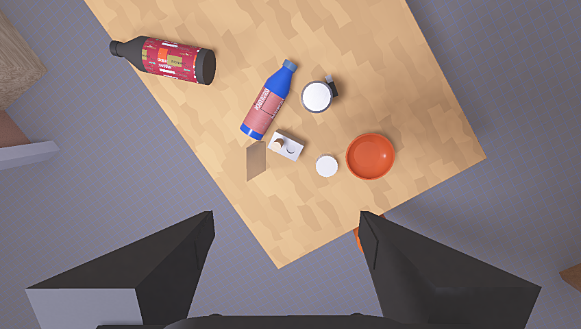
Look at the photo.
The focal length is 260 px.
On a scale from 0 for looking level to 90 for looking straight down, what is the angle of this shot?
around 76 deg
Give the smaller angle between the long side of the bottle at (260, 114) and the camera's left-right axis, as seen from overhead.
around 58 deg
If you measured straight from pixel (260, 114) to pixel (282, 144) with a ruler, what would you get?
around 8 cm
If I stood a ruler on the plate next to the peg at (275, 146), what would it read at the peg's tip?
around 5 cm
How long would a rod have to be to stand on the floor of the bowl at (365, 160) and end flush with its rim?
around 3 cm
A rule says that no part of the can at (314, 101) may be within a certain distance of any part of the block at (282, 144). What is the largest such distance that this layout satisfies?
around 7 cm
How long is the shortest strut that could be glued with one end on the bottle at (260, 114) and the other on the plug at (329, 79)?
around 6 cm
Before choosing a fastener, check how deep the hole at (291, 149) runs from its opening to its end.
around 1 cm
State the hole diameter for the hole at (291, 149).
around 2 cm
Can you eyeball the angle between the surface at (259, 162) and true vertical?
around 13 deg
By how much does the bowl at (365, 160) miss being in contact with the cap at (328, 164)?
around 2 cm
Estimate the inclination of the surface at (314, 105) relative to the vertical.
around 90 deg
